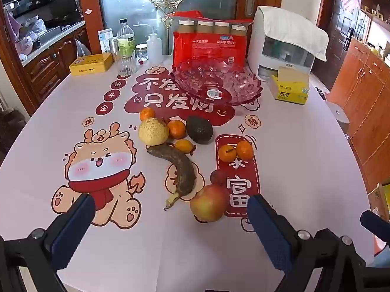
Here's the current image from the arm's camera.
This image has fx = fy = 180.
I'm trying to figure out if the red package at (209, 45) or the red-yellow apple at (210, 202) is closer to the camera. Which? the red-yellow apple
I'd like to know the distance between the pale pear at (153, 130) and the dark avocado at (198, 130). 0.097 m
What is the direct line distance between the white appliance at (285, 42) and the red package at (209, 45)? 0.285 m
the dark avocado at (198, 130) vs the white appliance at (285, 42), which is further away the white appliance
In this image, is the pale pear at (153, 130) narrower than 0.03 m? nope
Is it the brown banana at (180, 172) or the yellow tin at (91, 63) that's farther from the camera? the yellow tin
